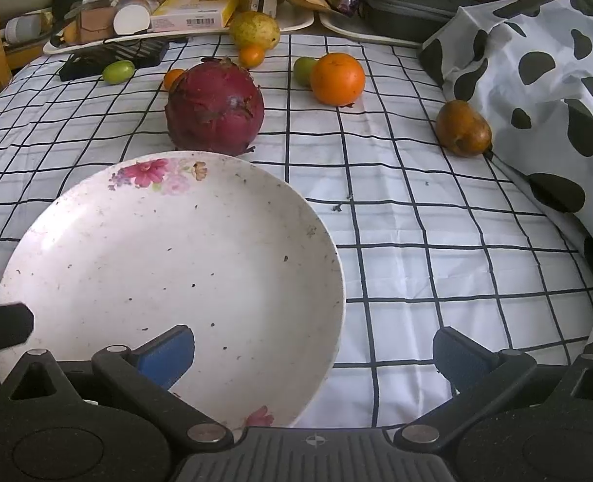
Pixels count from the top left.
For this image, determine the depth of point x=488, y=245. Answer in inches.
9.5
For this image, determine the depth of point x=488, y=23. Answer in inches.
12.9
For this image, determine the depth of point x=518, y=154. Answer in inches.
11.3
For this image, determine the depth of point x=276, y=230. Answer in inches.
8.7
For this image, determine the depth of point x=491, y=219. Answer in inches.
10.2
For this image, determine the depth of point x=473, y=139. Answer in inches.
11.1
